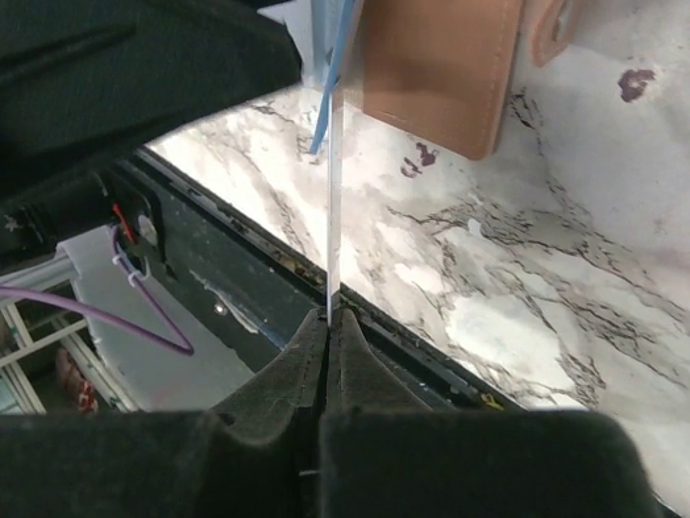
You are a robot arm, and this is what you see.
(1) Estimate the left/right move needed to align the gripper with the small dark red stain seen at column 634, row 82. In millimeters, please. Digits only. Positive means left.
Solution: -81
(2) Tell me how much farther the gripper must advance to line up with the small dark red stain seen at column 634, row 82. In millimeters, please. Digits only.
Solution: 42
